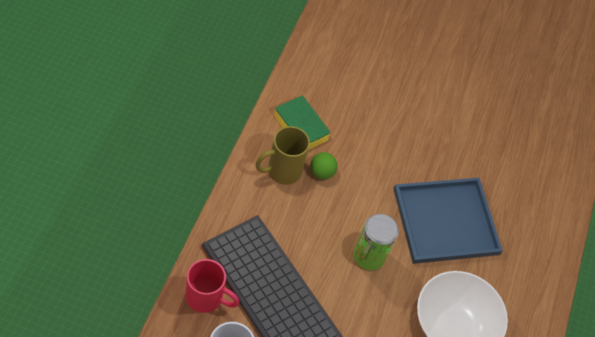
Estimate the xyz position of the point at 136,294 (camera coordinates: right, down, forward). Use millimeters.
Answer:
(-475, 371, 2703)

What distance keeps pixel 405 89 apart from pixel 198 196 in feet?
3.389

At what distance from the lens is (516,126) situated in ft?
6.784

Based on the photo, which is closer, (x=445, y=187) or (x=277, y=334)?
(x=277, y=334)

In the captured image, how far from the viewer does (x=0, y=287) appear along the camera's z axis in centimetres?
265.6

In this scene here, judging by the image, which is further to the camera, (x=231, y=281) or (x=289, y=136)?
(x=289, y=136)

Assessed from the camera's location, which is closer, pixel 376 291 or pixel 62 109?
pixel 376 291

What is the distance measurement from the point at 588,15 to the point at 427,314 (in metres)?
0.960

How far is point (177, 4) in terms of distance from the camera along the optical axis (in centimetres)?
331.3

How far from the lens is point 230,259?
1775mm

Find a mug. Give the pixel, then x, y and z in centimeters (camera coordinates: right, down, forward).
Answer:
(208,282), at (-17.1, 21.8, 175.7)

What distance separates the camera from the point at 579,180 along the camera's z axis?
2.011 meters

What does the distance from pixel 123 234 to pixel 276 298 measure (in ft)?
3.822

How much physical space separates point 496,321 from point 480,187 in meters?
0.312

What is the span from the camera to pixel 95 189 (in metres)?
2.867

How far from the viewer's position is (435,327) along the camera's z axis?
69.76 inches

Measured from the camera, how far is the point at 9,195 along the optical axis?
281.6 centimetres

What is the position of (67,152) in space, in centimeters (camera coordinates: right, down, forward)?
(-73.5, -5.3, 292.5)
